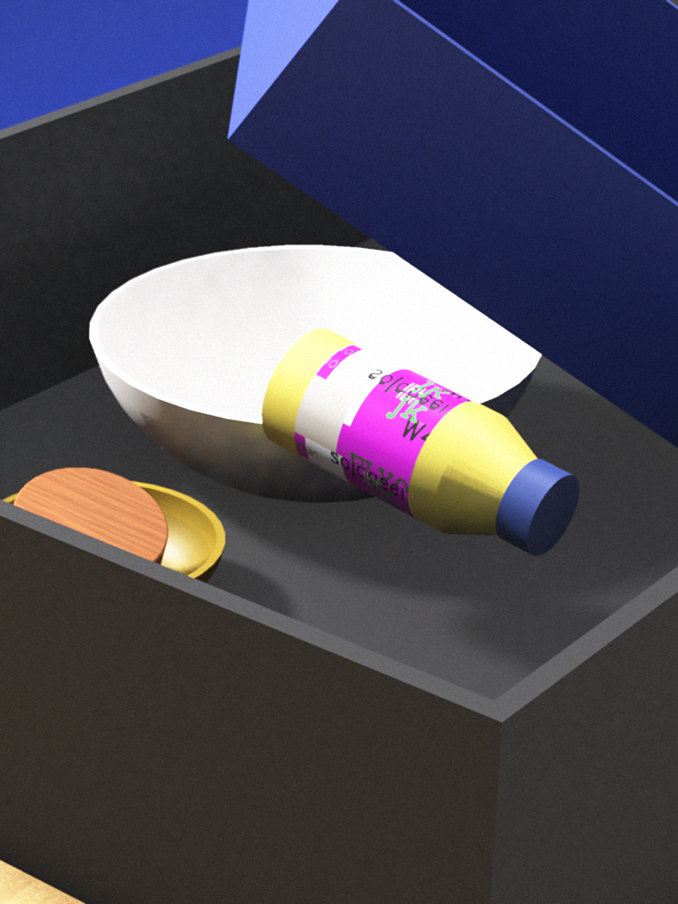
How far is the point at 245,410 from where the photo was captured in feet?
3.423

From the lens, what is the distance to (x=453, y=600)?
91.5 centimetres

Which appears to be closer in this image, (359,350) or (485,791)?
(485,791)

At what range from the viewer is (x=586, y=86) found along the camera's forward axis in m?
1.033

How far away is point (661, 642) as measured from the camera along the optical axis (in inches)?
27.05

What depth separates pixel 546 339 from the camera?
2.812 ft

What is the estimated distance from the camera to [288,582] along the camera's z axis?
0.924 metres

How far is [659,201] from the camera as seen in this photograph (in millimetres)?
829

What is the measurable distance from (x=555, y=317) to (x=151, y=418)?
174 millimetres

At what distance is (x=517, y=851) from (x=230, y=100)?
21.10 inches

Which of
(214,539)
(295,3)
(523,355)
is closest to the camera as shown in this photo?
(295,3)

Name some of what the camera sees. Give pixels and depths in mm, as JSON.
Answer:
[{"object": "bottle", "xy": [414, 444], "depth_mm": 847}]

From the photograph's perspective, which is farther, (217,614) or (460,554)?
(460,554)

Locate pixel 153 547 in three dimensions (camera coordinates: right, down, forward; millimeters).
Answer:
(-65, 33, 885)

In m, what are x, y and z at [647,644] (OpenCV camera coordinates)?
(0.083, 0.052, 0.680)

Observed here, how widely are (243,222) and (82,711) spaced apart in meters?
0.461

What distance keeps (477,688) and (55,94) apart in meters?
3.087

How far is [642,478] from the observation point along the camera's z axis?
3.310 ft
